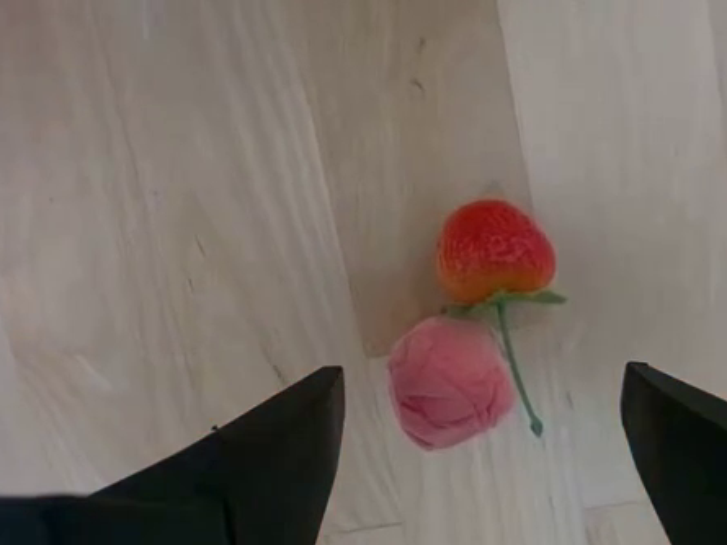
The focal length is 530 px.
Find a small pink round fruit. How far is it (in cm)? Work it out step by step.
Position in the image: (448, 367)
Opposite edges: (421, 323), (472, 436)
Size in pixels = √((472 − 421)² + (436 − 323)²) = 124 px
Physical size ≈ 2.8 cm
Distance from the camera = focal length × physical size / size in pixels = 530 × 2.8 / 124 = 12.0 cm
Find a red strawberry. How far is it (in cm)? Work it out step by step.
Position in the image: (495, 255)
Opposite edges: (436, 260), (546, 237)
Size in pixels = √((546 − 436)² + (260 − 237)²) = 112 px
Physical size ≈ 2.5 cm
Distance from the camera = focal length × physical size / size in pixels = 530 × 2.5 / 112 = 11.8 cm
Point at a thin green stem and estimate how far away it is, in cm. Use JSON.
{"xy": [502, 310], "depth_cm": 12.8}
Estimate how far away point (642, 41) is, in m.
0.122
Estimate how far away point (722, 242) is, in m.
0.128
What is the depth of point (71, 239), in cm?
13.5
